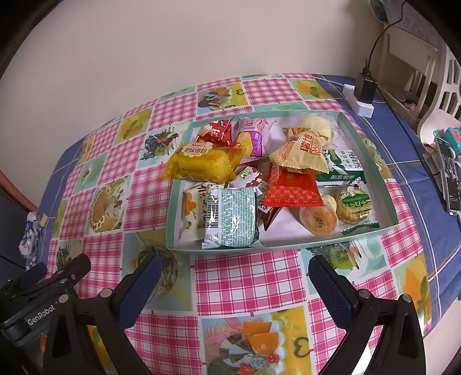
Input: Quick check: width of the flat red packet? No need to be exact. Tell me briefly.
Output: Looks like 0.06 m.
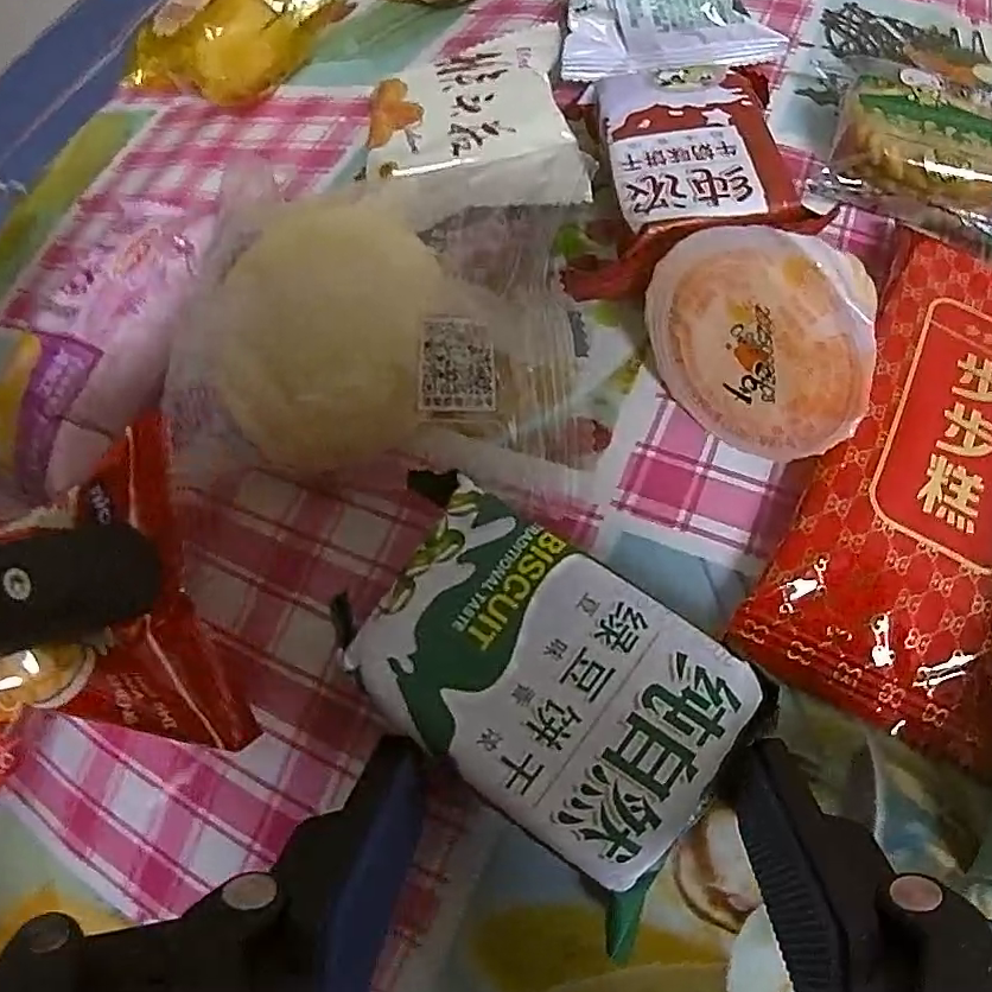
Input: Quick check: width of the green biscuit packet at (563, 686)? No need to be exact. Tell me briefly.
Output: Looks like 0.04 m.
